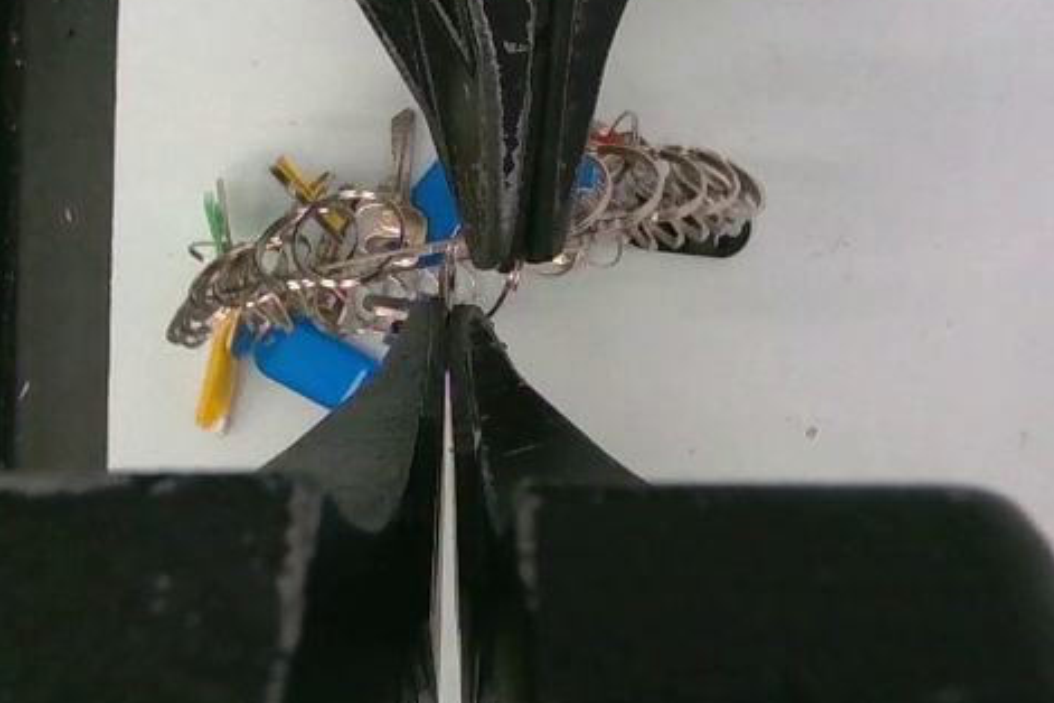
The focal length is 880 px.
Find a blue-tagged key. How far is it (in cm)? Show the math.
Position in the image: (323, 368)
Opposite edges: (294, 391), (326, 335)
Size in the image = √((326 - 294)² + (391 - 335)²) = 64 px
True size ≈ 2.1 cm
Distance = focal length · true size / size in the image = 880 · 2.1 / 64 = 28.9 cm
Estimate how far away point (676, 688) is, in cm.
3.0
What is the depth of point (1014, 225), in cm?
33.3
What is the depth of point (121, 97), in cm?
28.9
